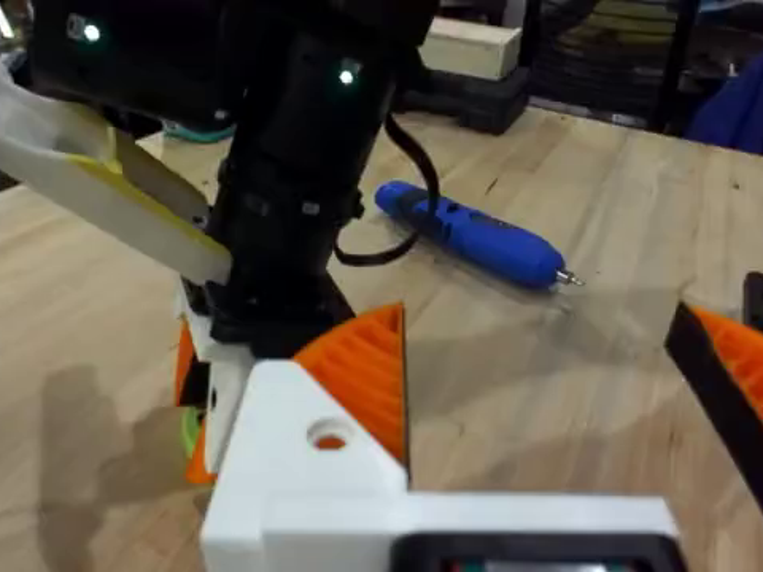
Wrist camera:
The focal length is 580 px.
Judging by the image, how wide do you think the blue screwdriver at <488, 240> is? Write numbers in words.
Four centimetres.
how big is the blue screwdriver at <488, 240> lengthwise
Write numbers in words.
Twenty-two centimetres.
